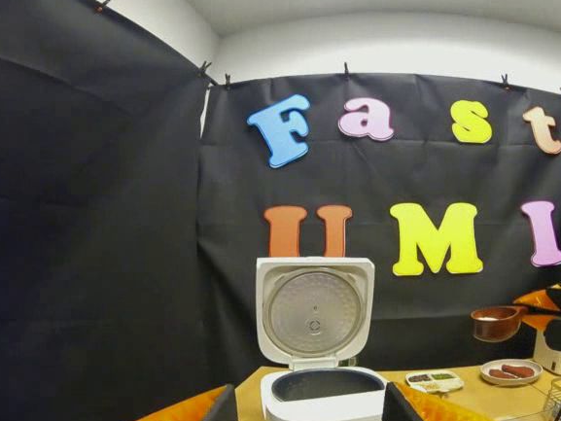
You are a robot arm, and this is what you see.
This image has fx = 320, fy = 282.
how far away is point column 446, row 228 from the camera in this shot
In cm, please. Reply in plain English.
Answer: In this image, the depth of point column 446, row 228 is roughly 100.4 cm.
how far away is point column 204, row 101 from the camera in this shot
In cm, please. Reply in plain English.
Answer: In this image, the depth of point column 204, row 101 is roughly 125.8 cm.
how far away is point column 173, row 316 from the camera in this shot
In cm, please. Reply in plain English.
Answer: In this image, the depth of point column 173, row 316 is roughly 93.5 cm.
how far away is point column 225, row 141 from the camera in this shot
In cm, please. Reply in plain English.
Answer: In this image, the depth of point column 225, row 141 is roughly 124.0 cm.
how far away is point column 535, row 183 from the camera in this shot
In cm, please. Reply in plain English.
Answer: In this image, the depth of point column 535, row 183 is roughly 94.5 cm.
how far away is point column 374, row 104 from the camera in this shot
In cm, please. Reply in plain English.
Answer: In this image, the depth of point column 374, row 104 is roughly 118.8 cm.
